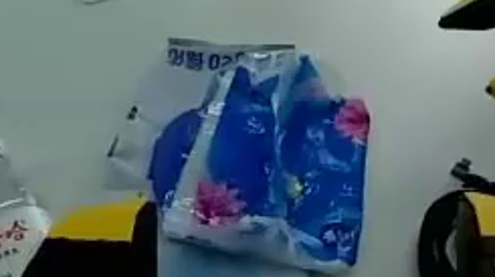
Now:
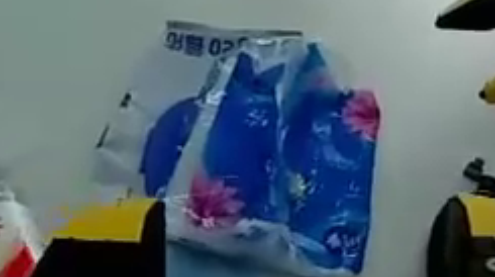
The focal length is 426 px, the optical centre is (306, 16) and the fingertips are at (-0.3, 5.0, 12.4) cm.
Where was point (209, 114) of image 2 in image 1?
[210, 123]
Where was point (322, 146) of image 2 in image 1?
[316, 150]
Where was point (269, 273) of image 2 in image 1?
[270, 266]
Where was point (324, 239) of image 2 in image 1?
[320, 235]
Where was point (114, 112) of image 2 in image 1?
[122, 124]
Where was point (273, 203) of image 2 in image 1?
[272, 201]
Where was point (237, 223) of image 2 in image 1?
[240, 220]
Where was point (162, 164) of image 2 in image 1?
[169, 170]
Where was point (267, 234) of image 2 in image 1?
[267, 229]
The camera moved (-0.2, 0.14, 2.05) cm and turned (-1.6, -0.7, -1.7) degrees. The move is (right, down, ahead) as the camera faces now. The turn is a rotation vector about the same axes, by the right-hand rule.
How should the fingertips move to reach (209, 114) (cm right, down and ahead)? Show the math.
Same point in image 1: (210, 123)
Lens distortion: small
Without the rotation = (210, 123) rotated by (1.6, 0.7, 1.7) degrees = (213, 107)
Shift in y = 107 - 114 = -7 px, too small to triangulate
Depth ≈ 23.3 cm
Right of the camera ≈ -5.5 cm
Down from the camera ≈ 5.6 cm
Offset = (right, down, depth) - fingertips = (-5.5, 5.6, 23.3) - (-0.3, 5.0, 12.4) = (-5.2, 0.6, 10.9) cm
Between the fingers? no
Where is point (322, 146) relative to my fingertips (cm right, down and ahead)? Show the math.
Same point in image 1: (316, 150)
Lens distortion: small
Without the rotation = (316, 150) rotated by (1.6, 0.7, 1.7) degrees = (317, 137)
Shift in y = 137 - 146 = -9 px, too small to triangulate
Depth ≈ 23.6 cm
Right of the camera ≈ 0.9 cm
Down from the camera ≈ 7.5 cm
Offset = (right, down, depth) - fingertips = (0.9, 7.5, 23.6) - (-0.3, 5.0, 12.4) = (1.2, 2.5, 11.2) cm
Between the fingers? no
